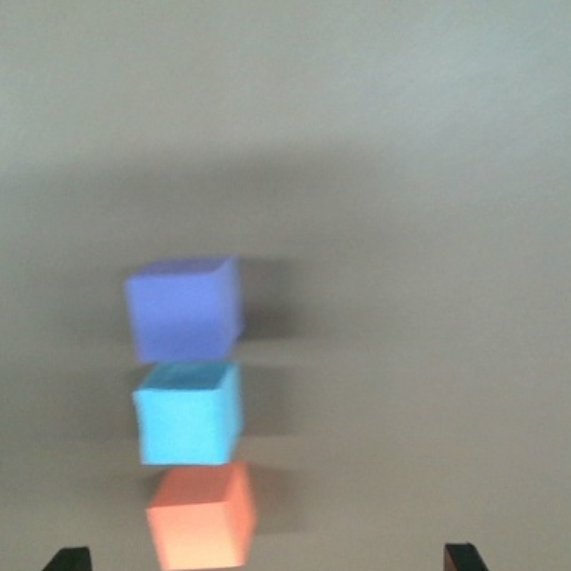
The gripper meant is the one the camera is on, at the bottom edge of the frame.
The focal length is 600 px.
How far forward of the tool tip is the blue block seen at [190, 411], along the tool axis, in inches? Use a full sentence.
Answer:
The axial distance from the jaws to the blue block seen at [190, 411] is 9 inches.
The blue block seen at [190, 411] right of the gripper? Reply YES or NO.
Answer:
NO
